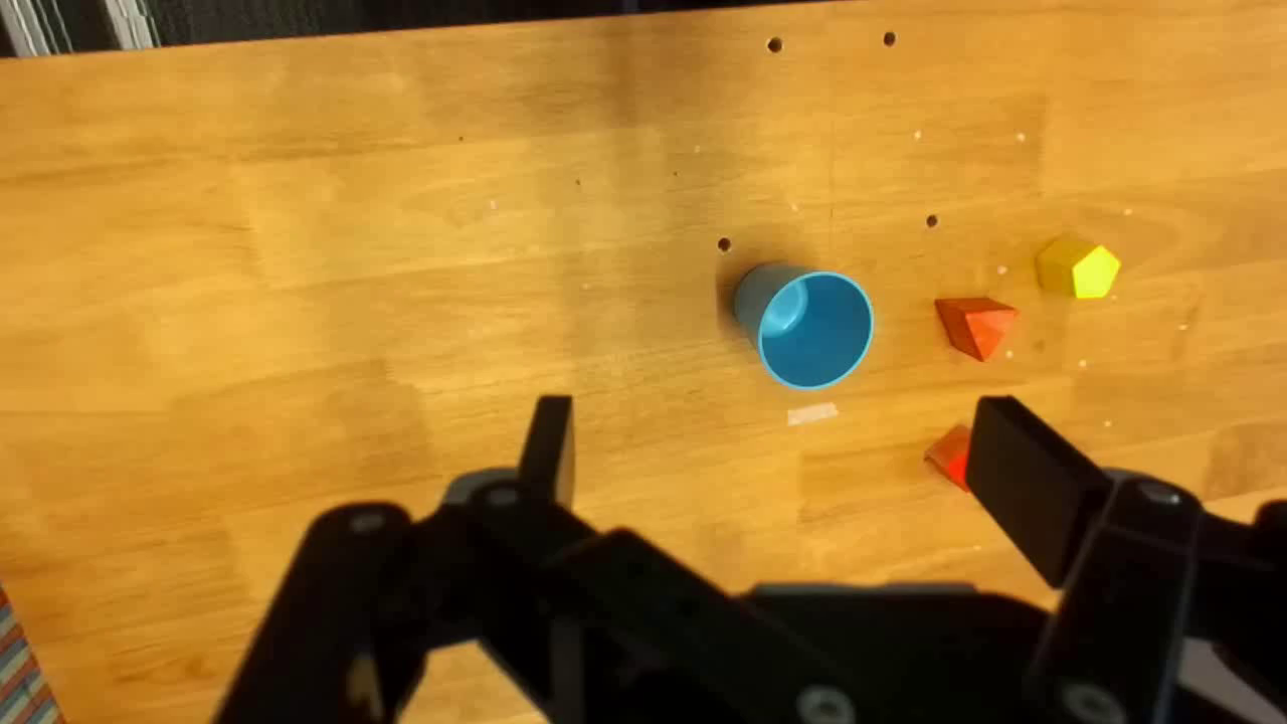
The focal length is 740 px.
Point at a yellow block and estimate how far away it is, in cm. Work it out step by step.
Location: (1078, 268)
Endpoints: (1069, 298), (1084, 240)
Apparent size = sqrt((1084 - 1069)**2 + (298 - 240)**2) = 60 px
True size ~ 4.3 cm
Depth = focal length * true size / apparent size = 740 * 4.3 / 60 = 53.0 cm
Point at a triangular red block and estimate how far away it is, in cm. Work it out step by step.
Location: (977, 327)
Endpoints: (934, 302), (1004, 338)
Apparent size = sqrt((1004 - 934)**2 + (338 - 302)**2) = 79 px
True size ~ 5.6 cm
Depth = focal length * true size / apparent size = 740 * 5.6 / 79 = 52.5 cm
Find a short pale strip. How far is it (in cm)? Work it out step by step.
Location: (811, 414)
Endpoints: (787, 419), (837, 409)
Apparent size = sqrt((837 - 787)**2 + (419 - 409)**2) = 51 px
True size ~ 3.9 cm
Depth = focal length * true size / apparent size = 740 * 3.9 / 51 = 56.6 cm
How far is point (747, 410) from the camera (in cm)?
55.5
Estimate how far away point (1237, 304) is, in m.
0.61
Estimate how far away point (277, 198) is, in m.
0.46
